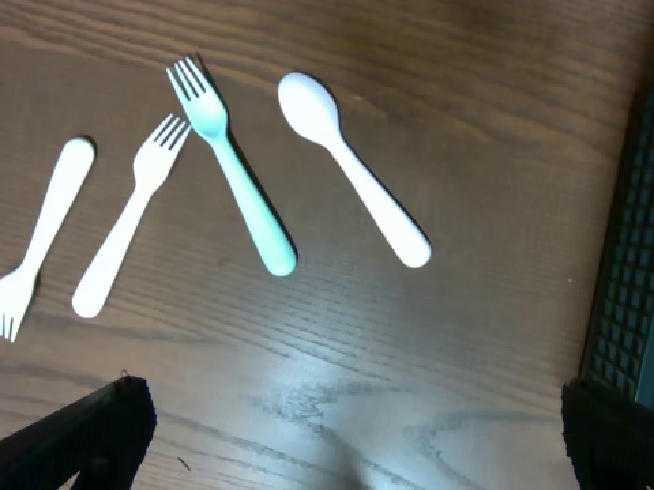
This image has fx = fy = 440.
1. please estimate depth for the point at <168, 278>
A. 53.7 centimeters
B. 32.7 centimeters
B.
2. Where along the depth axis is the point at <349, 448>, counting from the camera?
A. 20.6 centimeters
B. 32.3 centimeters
B.
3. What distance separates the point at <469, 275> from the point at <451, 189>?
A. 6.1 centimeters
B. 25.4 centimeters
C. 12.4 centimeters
A.
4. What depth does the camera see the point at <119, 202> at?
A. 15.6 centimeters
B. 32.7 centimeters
B.
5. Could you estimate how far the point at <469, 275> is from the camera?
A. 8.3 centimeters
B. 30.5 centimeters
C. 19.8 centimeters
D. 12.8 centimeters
B.
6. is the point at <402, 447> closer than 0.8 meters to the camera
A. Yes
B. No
A.
